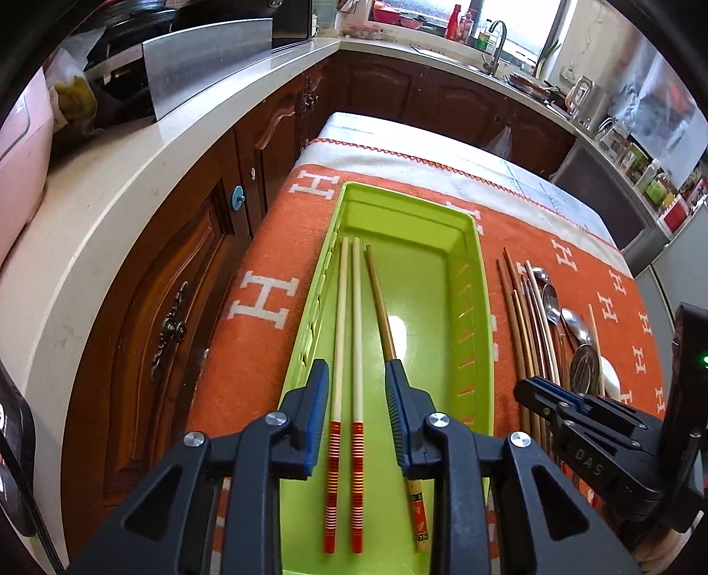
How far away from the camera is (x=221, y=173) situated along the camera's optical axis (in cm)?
28.2

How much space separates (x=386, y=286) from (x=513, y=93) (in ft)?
3.730

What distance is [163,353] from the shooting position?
8.74 inches

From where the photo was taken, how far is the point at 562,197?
0.419 meters

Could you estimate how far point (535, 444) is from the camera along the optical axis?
0.061 meters

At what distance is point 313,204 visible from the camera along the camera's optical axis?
0.258 metres

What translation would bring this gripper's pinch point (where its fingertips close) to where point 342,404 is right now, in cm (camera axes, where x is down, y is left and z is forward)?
(3.1, 0.6, 3.5)

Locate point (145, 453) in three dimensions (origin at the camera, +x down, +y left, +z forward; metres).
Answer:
(0.150, 0.203, 0.177)

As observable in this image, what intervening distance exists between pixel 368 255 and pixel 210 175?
20.6cm

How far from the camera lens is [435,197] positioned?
30.0 cm

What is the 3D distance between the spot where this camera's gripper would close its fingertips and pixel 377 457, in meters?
0.070

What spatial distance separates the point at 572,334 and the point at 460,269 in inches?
6.38

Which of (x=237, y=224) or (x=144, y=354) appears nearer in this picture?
(x=144, y=354)

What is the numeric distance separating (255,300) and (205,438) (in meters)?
0.140

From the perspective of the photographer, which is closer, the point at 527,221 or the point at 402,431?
the point at 402,431

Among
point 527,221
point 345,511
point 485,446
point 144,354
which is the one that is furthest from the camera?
point 527,221

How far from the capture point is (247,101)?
0.241m

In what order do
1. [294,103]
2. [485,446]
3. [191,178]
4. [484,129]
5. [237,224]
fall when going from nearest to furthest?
[485,446], [191,178], [237,224], [294,103], [484,129]

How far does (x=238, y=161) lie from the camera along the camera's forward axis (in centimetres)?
32.1

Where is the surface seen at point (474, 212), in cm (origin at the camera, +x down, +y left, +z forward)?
(-10.9, -15.0, 29.9)

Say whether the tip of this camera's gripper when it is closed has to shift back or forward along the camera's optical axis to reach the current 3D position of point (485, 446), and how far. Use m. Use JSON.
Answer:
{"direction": "back", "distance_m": 0.060}

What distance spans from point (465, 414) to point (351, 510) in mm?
95

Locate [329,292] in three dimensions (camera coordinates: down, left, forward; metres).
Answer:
(-0.006, 0.017, 0.205)

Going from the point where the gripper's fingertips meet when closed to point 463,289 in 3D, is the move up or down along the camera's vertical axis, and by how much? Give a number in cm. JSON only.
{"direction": "up", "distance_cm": 4.3}

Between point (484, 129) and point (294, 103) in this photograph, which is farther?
point (484, 129)

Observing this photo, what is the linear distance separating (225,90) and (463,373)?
361mm

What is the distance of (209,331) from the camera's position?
0.336m
